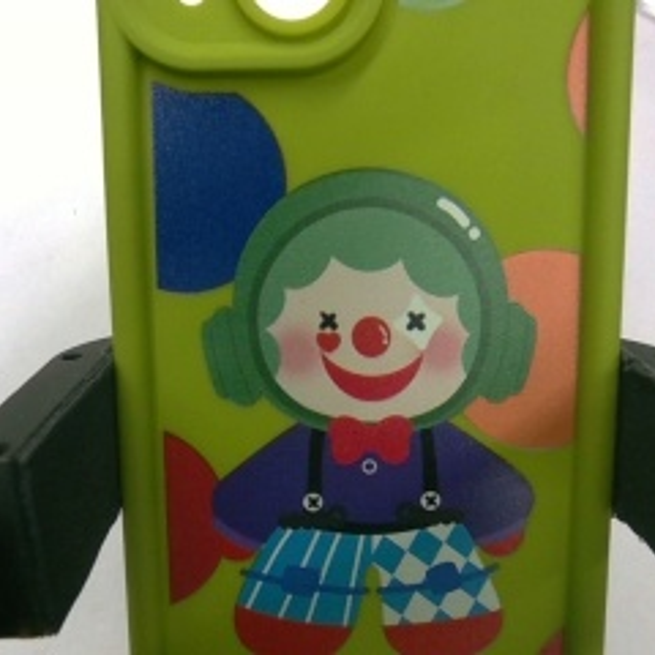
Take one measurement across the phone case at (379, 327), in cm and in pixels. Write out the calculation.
Physical size ≈ 6.8 cm
Edges: (115, 327), (618, 327)
Size in pixels = 618 - 115 = 503 px
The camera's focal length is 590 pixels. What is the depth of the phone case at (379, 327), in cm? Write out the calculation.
Distance = focal length · physical size / size in pixels = 590 · 6.8 / 503 = 8.0 cm
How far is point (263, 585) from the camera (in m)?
0.084
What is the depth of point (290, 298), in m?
0.079
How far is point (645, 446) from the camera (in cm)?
7.6
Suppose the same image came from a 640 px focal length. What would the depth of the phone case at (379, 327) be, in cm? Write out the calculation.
Distance = focal length · physical size / size in pixels = 640 · 6.8 / 503 = 8.7 cm
